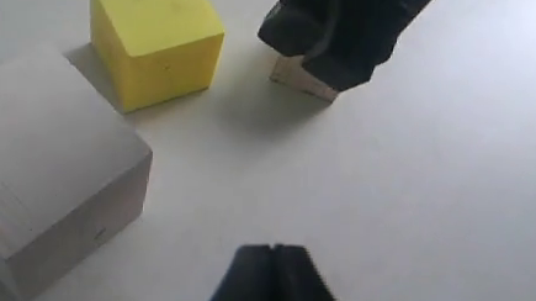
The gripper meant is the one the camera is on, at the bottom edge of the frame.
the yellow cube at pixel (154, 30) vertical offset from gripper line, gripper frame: up 0.3 cm
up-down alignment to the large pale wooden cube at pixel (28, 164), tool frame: down 3.7 cm
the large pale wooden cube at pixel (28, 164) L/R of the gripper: left
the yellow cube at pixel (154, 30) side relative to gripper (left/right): left
